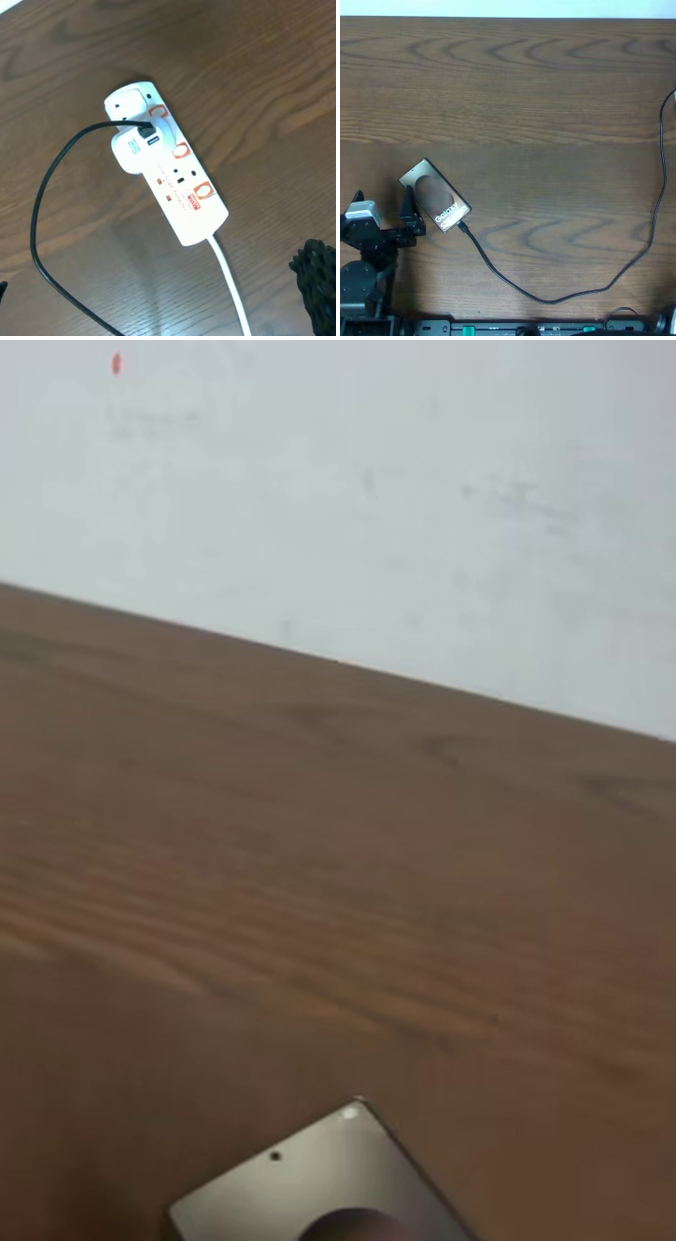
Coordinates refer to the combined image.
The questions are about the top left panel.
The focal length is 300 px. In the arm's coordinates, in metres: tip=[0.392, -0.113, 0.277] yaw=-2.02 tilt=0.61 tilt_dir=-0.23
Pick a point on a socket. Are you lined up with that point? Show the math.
Socket: pixel (191, 201)
Spot straight below the gripper: (171, 231)
Offset right in the picture ~ 0.025 m
Offset up in the picture ~ 0.035 m
Picture right, in the arm's axes = (cos(yaw), sin(yaw)) = (cos(-2.02), sin(-2.02)) = (-0.434, -0.901)
Picture up, in the arm's axes = (-sin(yaw), cos(yaw)) = (0.901, -0.434)
Move = offset right * picture right + offset up * picture up = 0.025 * (-0.434, -0.901) + 0.035 * (0.901, -0.434) = (0.021, -0.038) m
New position = tip + move = (0.392, -0.113) + (0.021, -0.038) = (0.413, -0.151) m
Distance to move = sqrt(0.021**2 + (-0.038)**2) = 0.043 m
Lined up (within 0.02 m)? 0.043 >= 0.02, so no
